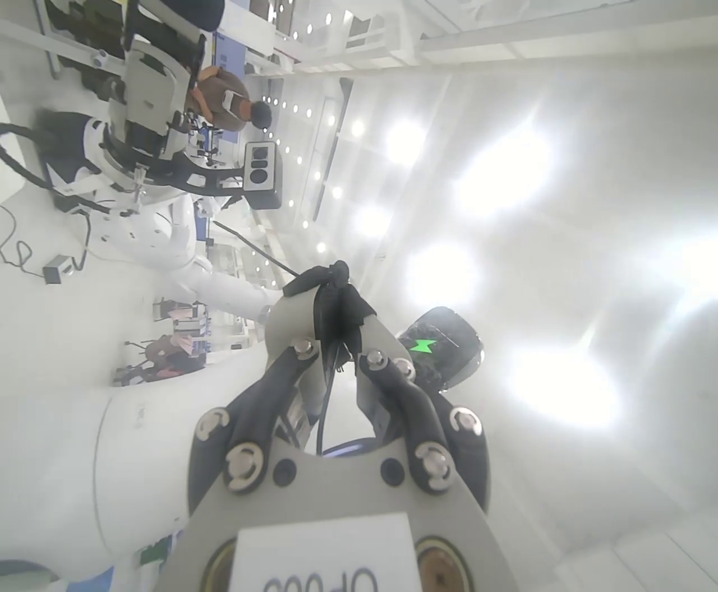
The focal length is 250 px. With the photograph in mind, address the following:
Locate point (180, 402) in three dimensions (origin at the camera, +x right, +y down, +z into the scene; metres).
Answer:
(-0.238, 0.158, 0.362)

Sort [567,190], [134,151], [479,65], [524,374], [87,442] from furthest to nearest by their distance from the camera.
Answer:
[479,65] → [524,374] → [567,190] → [87,442] → [134,151]

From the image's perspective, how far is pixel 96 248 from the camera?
7.863 feet

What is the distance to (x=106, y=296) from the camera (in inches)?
104.08

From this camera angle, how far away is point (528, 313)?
2741 millimetres

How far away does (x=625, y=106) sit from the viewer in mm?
2115

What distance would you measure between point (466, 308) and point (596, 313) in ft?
4.058

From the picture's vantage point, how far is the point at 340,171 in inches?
207.92

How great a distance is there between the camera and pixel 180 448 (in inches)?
12.75

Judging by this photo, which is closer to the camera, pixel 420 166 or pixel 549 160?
pixel 549 160

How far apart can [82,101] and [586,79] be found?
4.403 m

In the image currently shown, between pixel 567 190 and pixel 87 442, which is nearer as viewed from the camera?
pixel 87 442

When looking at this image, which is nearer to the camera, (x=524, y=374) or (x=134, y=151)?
(x=134, y=151)

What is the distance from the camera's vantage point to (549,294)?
101.42 inches

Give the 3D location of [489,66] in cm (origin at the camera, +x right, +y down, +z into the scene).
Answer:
(174.9, -274.3, 302.2)

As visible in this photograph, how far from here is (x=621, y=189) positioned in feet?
7.013

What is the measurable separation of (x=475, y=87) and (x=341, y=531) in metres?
4.412

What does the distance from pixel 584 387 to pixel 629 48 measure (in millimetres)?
2967

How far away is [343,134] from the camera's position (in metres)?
5.177

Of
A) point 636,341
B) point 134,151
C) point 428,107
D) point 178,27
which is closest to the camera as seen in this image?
point 178,27

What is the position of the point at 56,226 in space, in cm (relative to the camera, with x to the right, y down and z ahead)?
(-211.3, -49.5, 182.8)

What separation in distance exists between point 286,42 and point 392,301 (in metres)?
6.056

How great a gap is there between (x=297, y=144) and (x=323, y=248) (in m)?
2.814
